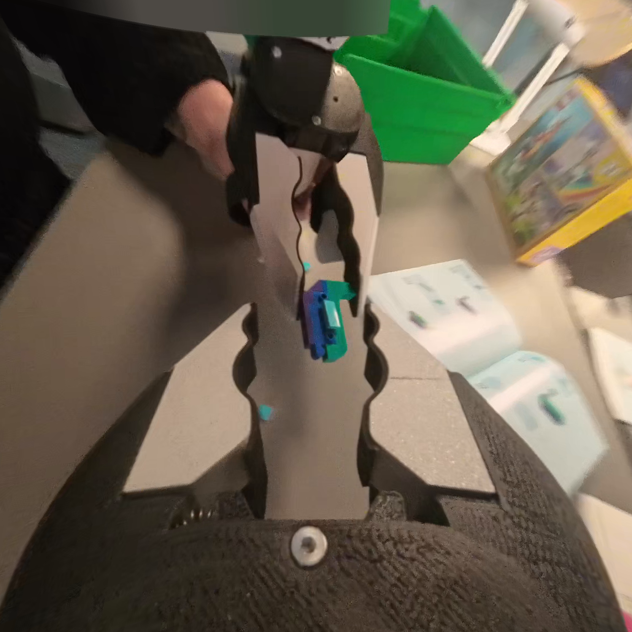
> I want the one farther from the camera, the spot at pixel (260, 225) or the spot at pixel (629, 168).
the spot at pixel (629, 168)
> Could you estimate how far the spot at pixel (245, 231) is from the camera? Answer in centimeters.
27.0 cm
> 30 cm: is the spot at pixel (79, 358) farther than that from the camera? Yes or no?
no
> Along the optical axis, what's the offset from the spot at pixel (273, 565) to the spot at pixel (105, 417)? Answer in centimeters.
12.0 cm
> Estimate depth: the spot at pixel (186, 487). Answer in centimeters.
6.0 cm
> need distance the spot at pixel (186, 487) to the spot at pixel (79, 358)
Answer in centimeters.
16.0 cm
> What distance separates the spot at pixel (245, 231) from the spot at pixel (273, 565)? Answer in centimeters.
25.7 cm
